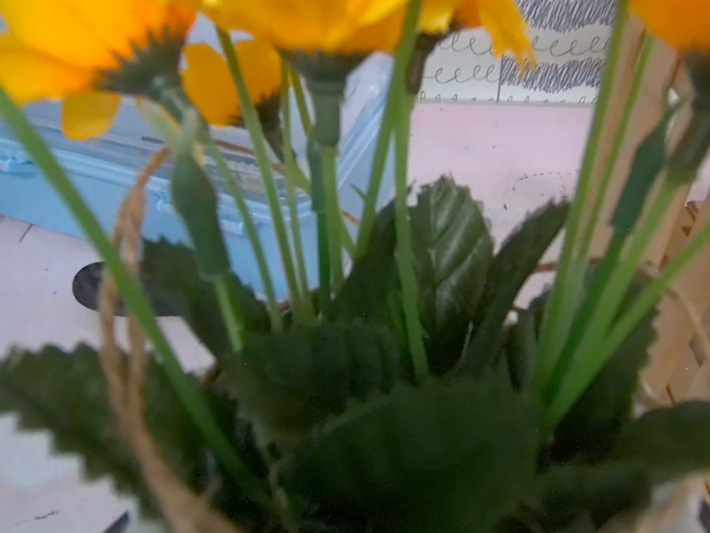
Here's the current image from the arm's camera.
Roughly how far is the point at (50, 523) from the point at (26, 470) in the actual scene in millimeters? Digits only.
30

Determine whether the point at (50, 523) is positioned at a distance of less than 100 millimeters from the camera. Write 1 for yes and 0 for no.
0

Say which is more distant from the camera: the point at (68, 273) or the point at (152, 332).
point at (68, 273)

